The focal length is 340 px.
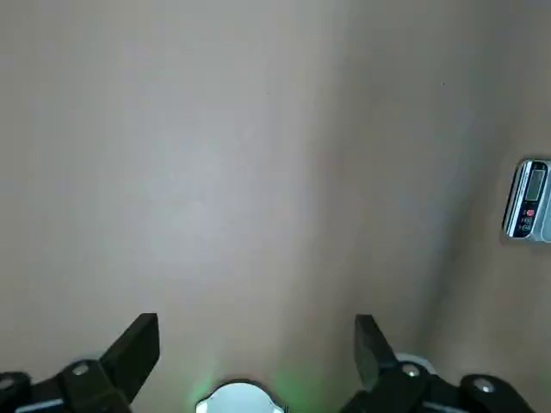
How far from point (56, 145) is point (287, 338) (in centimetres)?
56.8

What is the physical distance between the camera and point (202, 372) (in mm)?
703

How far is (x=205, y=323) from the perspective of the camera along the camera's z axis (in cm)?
67.5

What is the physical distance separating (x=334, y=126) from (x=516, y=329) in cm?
57.1

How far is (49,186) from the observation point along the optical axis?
1.973 ft

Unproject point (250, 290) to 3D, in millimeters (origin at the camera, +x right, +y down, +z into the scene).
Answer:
(-51, 156, 658)

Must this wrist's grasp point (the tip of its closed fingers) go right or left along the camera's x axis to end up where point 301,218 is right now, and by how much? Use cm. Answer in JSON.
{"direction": "right", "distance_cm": 5.4}

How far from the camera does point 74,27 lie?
1.768 feet

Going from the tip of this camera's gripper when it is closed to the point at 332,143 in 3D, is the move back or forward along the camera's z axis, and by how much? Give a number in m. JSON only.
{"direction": "forward", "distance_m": 0.434}

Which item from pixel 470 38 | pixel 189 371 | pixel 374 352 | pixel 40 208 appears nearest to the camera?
pixel 374 352

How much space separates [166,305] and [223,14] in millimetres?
541

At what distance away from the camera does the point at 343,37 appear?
1.800ft

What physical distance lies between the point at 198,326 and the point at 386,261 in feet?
1.302

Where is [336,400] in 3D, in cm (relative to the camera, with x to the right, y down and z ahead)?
(12.9, 41.4, 72.5)

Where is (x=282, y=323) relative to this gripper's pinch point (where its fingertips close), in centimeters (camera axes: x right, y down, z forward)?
(2.0, 17.6, 52.1)

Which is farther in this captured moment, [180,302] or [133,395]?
[180,302]

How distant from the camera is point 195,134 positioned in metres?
0.583

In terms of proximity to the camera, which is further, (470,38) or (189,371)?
(189,371)

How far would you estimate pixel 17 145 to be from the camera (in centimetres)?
58.3

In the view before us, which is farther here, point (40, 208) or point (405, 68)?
point (40, 208)

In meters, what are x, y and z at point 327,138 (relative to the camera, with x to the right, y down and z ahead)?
(0.089, -0.129, 0.588)

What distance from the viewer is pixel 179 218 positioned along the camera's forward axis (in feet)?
2.035

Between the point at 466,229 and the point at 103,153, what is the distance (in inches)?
26.92

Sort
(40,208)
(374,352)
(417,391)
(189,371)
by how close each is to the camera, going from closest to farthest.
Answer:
(417,391), (374,352), (40,208), (189,371)

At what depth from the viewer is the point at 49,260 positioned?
636 millimetres

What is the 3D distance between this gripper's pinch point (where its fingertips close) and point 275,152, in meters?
0.464

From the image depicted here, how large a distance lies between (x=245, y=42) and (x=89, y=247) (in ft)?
1.543
